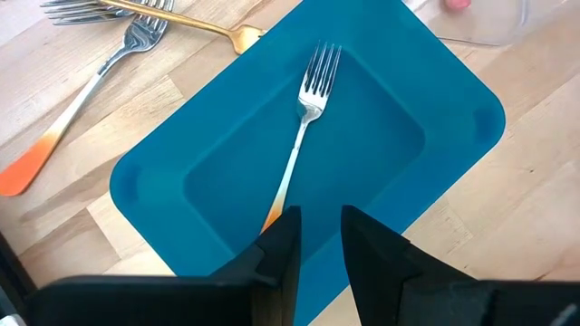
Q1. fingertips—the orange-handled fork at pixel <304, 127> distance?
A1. It's 115 millimeters.

